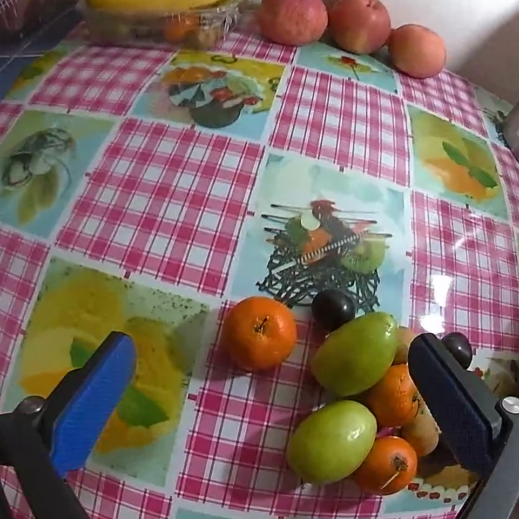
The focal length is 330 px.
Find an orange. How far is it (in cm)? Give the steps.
Position in the image: (260, 333)
Edge pixels: (240, 367), (276, 301)
Apparent size = √((276 − 240)² + (367 − 301)²) = 75 px
Actual size ≈ 4.0 cm
Depth = focal length × actual size / apparent size = 330 × 4.0 / 75 = 17.6 cm
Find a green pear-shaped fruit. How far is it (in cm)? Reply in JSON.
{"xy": [356, 355], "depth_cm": 15.8}
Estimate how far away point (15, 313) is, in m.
0.17
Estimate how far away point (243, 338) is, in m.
0.16
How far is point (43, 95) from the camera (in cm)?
25.3
